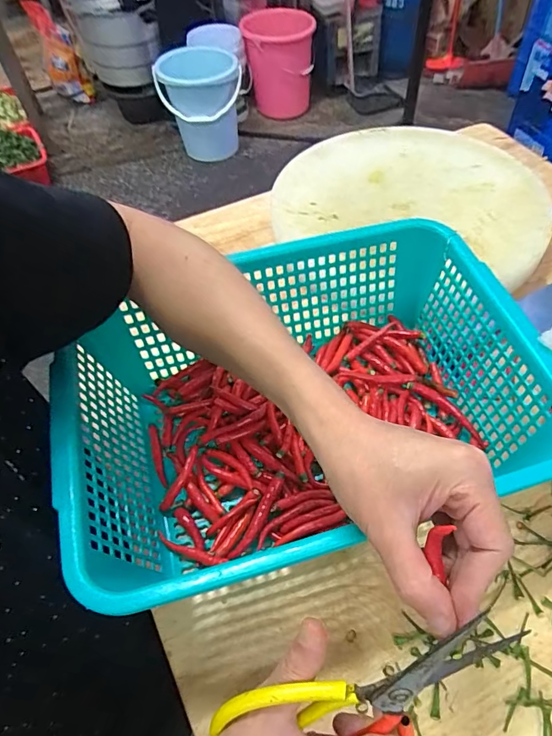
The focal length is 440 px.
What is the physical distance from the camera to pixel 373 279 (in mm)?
496

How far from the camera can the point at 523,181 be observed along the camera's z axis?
63.9 centimetres

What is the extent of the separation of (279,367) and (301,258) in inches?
8.15

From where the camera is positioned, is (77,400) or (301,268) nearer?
(77,400)

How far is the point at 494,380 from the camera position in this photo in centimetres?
39.4

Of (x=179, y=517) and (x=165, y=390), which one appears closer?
(x=179, y=517)

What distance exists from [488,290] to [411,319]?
0.394 feet

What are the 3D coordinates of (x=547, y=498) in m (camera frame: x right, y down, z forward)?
(0.258, 0.124, 0.380)

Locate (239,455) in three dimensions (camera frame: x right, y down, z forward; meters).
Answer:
(-0.034, 0.087, 0.419)

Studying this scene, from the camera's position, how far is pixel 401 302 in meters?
0.51

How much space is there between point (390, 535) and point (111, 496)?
0.23m

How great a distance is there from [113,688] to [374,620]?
219 mm

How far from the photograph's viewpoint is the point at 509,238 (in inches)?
21.97

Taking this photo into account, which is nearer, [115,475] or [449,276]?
[115,475]

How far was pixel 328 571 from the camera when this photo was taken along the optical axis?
36.0 cm

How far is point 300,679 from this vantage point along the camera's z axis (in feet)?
0.72

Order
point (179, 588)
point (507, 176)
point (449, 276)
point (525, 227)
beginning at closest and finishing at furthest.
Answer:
point (179, 588) < point (449, 276) < point (525, 227) < point (507, 176)

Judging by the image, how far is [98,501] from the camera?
32.8cm

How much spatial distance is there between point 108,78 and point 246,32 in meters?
0.67

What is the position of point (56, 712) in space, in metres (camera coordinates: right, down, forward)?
(-0.146, 0.230, 0.273)

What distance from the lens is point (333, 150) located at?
726 mm

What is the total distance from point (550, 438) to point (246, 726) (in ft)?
0.98

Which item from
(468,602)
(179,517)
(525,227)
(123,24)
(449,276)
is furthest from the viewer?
(123,24)
